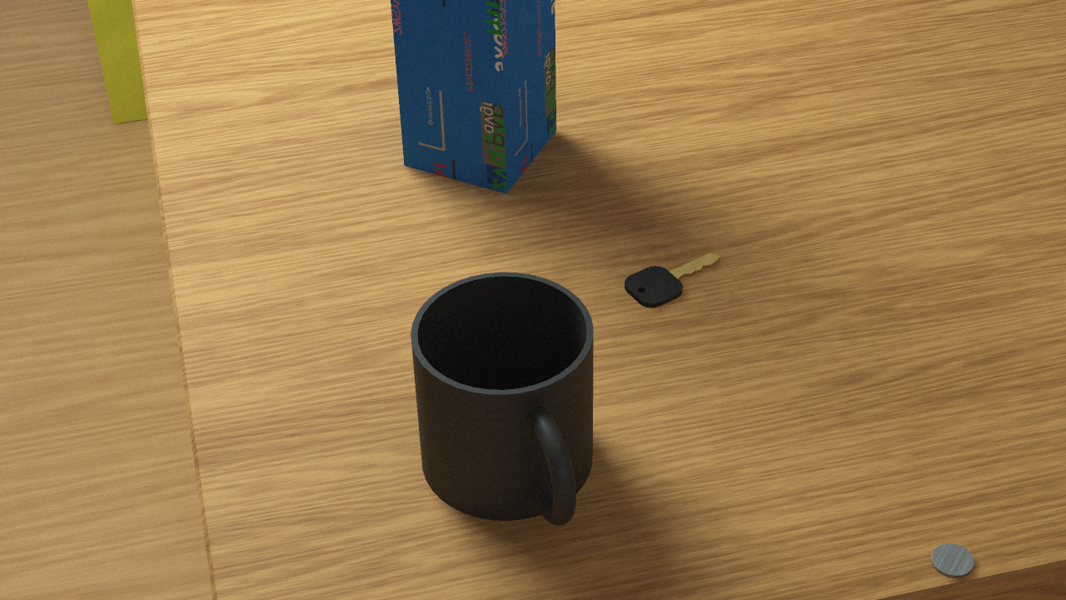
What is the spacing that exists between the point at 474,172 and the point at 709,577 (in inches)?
12.13

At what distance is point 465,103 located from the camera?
0.96m

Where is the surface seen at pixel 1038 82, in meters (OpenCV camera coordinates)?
(0.305, -0.131, 1.058)

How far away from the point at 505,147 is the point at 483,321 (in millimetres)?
169

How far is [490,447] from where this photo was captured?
77.0 centimetres

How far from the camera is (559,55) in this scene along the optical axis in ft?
3.58

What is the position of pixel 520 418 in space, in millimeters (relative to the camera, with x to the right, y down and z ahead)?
(-6, 51, 758)

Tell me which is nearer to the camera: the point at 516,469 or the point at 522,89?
the point at 516,469

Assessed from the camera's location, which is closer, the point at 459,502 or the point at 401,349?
the point at 459,502

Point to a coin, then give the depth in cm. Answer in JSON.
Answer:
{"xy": [953, 561], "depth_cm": 77.5}

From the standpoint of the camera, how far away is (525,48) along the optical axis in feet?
3.12

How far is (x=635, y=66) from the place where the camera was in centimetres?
108.0

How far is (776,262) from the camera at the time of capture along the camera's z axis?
93.5 centimetres

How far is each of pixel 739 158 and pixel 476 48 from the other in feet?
0.58

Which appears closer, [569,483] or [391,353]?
[569,483]

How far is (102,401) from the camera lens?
205.1cm

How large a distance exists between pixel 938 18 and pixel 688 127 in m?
0.20

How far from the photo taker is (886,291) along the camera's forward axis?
0.92 metres
